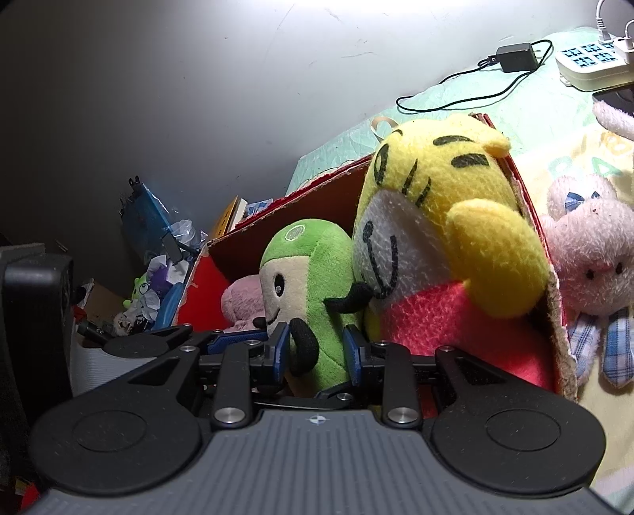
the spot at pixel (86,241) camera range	111 centimeters
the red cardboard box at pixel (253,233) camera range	27 centimeters
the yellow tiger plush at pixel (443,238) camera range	10 centimeters
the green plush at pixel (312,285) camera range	17 centimeters
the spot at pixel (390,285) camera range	13 centimeters
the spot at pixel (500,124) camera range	30 centimeters
